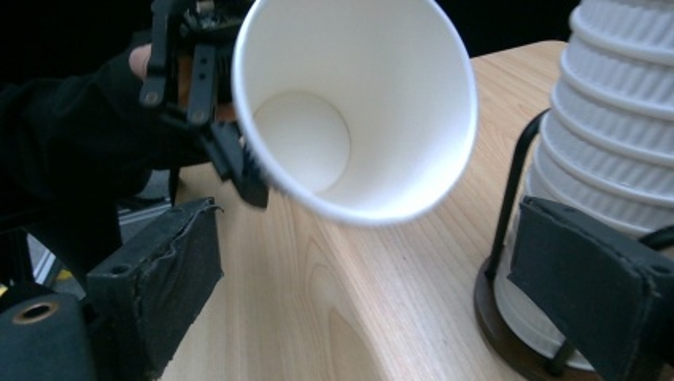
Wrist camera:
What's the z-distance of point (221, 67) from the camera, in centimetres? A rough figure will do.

Depth: 18 cm.

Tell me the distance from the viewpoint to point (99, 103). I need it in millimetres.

Around 263 mm.

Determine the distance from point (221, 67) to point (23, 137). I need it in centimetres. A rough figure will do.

It's about 25 cm.

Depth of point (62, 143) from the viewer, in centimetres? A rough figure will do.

Roughly 28 cm.

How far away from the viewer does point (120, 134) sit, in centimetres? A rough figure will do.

I'd estimate 28 cm.

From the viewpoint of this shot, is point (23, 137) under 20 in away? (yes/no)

Yes.

